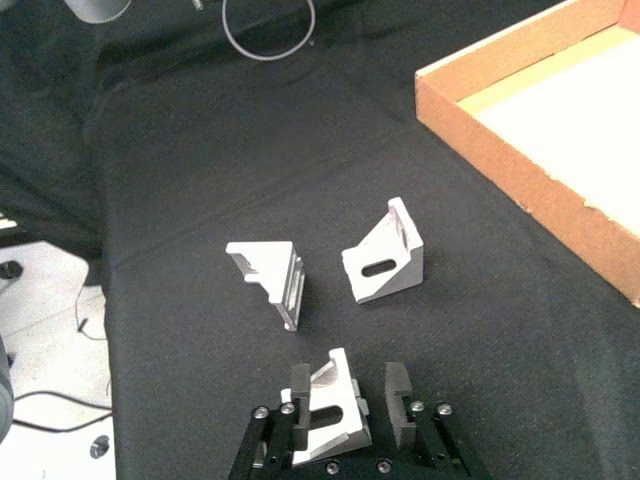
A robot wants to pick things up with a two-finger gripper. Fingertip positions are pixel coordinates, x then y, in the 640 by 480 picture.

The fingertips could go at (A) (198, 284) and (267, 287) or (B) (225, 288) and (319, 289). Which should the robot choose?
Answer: B

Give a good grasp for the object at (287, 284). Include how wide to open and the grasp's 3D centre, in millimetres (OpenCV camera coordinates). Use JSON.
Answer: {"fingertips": [[254, 304], [321, 260]], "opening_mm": 49, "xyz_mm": [-19, 25, 239]}

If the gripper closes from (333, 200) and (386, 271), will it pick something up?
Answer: No

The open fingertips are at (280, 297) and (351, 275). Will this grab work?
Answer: No

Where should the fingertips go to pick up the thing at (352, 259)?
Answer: [[376, 216], [411, 305]]

